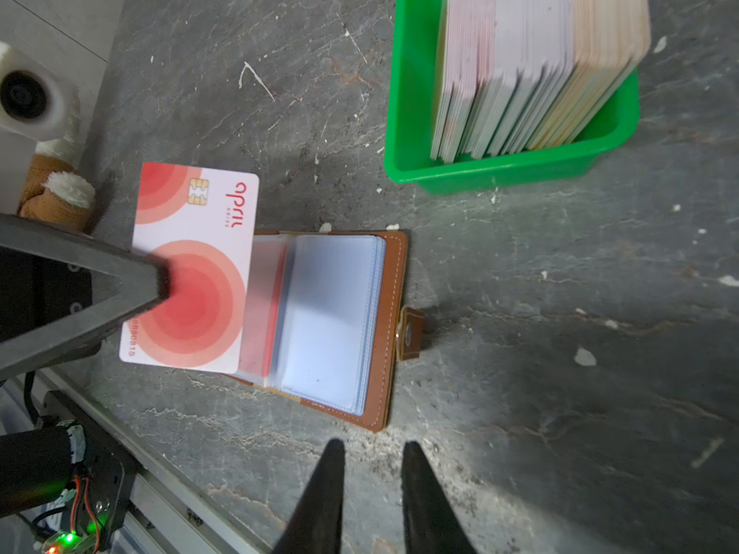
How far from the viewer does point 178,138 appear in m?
0.333

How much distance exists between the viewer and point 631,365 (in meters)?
0.124

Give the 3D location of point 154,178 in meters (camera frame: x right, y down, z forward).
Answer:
(-0.098, -0.042, 0.143)

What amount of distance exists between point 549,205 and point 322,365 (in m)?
0.146

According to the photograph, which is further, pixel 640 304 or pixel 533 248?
pixel 533 248

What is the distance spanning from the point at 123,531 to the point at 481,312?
34.4 centimetres

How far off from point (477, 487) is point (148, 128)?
1.517 ft

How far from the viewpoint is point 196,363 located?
140 mm

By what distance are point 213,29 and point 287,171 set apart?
21.9 cm

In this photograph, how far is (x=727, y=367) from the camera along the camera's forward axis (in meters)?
0.112

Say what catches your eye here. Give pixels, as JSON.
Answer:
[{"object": "open wallet", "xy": [393, 335]}]

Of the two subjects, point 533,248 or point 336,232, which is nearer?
point 533,248

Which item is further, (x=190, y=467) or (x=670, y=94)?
(x=190, y=467)

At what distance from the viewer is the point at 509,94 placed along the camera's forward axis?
119mm

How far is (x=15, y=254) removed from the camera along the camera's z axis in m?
0.134

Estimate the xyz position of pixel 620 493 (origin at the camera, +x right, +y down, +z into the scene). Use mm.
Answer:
(99, 80, 120)

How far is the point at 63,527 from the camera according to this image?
0.282 meters

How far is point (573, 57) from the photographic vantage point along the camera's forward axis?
0.105 metres
